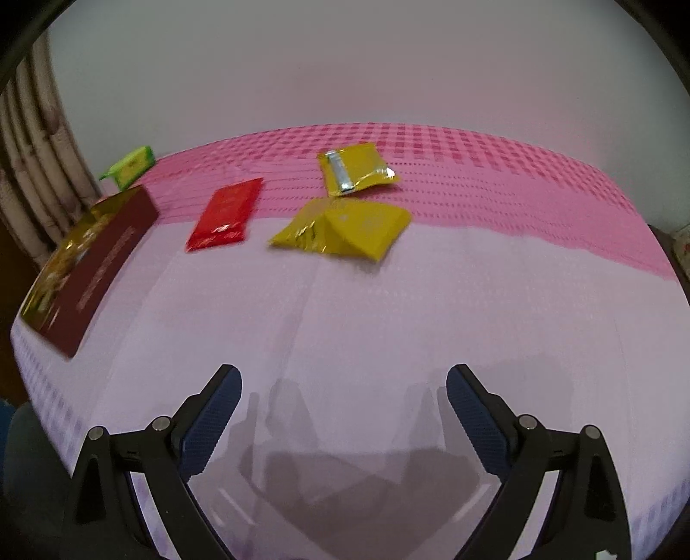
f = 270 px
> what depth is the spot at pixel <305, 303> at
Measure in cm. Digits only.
17.1
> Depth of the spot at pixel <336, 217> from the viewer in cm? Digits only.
19.0
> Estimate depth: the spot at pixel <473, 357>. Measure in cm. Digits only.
13.5
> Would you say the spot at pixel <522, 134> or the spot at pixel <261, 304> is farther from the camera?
spot at pixel <522, 134>
